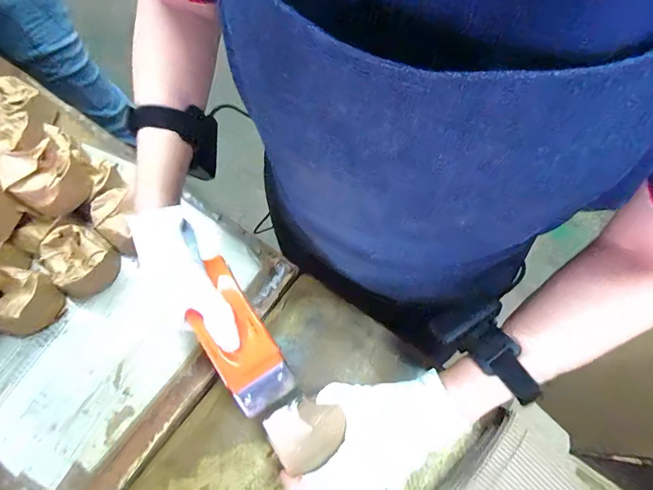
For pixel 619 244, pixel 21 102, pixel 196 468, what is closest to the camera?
pixel 619 244

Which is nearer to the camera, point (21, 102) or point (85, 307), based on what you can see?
point (85, 307)

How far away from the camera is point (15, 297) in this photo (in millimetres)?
419

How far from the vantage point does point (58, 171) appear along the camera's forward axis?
0.43m

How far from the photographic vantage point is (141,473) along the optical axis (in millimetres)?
388

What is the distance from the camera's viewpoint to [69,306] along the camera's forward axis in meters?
0.46

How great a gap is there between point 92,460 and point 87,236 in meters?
0.25

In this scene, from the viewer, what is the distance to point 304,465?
1.050ft

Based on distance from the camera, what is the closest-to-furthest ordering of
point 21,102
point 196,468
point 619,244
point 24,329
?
point 619,244 → point 196,468 → point 24,329 → point 21,102

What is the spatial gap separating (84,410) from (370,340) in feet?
1.12

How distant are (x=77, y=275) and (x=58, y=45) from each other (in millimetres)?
785

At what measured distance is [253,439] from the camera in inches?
15.92

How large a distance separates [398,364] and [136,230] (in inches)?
12.74

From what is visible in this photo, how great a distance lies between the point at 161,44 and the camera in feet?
1.11

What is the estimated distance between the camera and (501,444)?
36.1 cm

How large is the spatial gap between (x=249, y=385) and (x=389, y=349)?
0.601ft

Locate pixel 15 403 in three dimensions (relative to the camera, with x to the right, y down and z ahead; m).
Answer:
(-0.356, 0.182, 0.417)

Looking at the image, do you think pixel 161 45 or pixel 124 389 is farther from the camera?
pixel 124 389

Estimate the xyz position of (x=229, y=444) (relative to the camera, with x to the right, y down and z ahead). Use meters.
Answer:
(-0.107, 0.220, 0.403)

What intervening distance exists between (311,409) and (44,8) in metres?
1.08

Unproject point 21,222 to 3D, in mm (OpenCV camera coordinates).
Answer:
(-379, -27, 453)

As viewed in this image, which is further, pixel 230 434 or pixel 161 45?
pixel 230 434

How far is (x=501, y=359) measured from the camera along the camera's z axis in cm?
30.6
